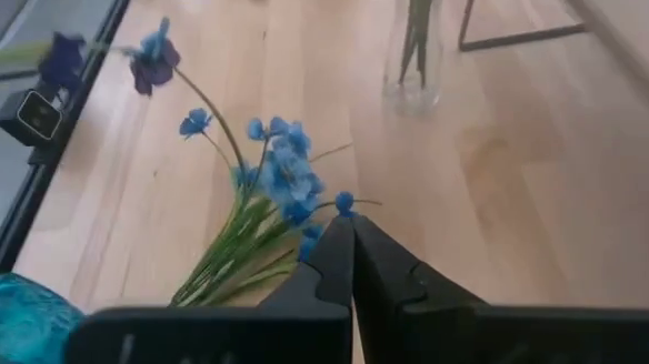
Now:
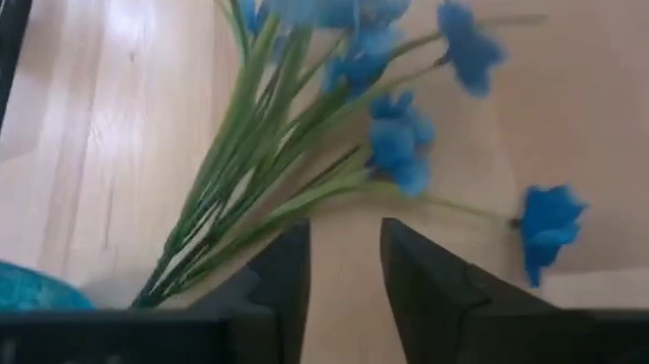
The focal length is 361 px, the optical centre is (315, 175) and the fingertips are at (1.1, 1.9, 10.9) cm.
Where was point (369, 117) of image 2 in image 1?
[302, 235]
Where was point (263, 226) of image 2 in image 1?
[236, 290]
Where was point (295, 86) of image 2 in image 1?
[264, 218]
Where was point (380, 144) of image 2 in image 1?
[304, 250]
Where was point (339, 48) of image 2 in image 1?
[288, 202]
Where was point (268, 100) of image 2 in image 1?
[249, 223]
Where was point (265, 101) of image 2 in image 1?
[246, 221]
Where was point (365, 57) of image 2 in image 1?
[300, 209]
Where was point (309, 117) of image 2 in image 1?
[269, 233]
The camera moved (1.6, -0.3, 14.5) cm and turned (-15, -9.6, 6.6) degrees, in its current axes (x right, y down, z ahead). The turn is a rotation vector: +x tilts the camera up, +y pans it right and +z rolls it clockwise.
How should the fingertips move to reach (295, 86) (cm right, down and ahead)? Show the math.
Same point in image 1: (264, 218)
Lens distortion: small
With the camera's turn undone = (264, 218) rotated by (15, 9.6, -6.6) degrees = (325, 125)
Disparity in y = 125 - 86 = 39 px
Pixels from centre = 125 - 175 = -50 px
Depth = (focal length * move down - pixels from centre * move ahead) / disparity = (361 * (-0.3) - (-50) * 14.5) / 39 = (-108.3 - (-725)) / 39 = 616.7 / 39 = 15.8 cm
Right of the camera = (x - centre x) * depth / focal length = (295 - 315) * 15.8 / 361 = -0.9 cm
Down from the camera = (y - centre y) * depth / focal length = (86 - 175) * 15.8 / 361 = -3.9 cm
From the fingertips = (right, down, depth) - fingertips = (-0.9, -3.9, 15.8) - (1.1, 1.9, 10.9) = (-2.0, -5.8, 4.9) cm
Would the fingertips close on that exact spot? no
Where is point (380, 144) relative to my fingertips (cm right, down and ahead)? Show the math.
Same point in image 1: (304, 250)
Lens distortion: small
With the camera's turn undone = (304, 250) rotated by (15, 9.6, -6.6) degrees = (368, 152)
Disparity in x = 368 - 380 = -12 px
Pixels from centre = 368 - 315 = 53 px
Depth = (focal length * move right - pixels from centre * move ahead) / disparity = (361 * 1.6 - 53 * 14.5) / (-12) = (577.6 - 768.5) / (-12) = -190.9 / (-12) = 15.9 cm
Right of the camera = (x - centre x) * depth / focal length = (380 - 315) * 15.9 / 361 = 2.9 cm
Down from the camera = (y - centre y) * depth / focal length = (144 - 175) * 15.9 / 361 = -1.4 cm
From the fingertips = (right, down, depth) - fingertips = (2.9, -1.4, 15.9) - (1.1, 1.9, 10.9) = (1.8, -3.3, 5.0) cm
Would the fingertips close on that exact spot? no
